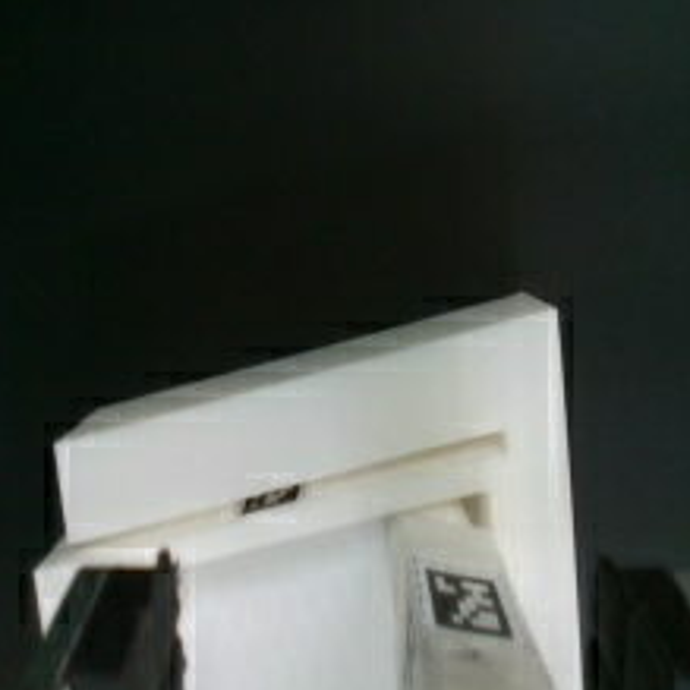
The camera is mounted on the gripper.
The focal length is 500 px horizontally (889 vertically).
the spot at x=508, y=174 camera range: 0.18 meters
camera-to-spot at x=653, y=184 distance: 0.18 meters
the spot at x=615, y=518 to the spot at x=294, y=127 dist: 0.15 meters
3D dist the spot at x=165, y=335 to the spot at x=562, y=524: 0.15 meters
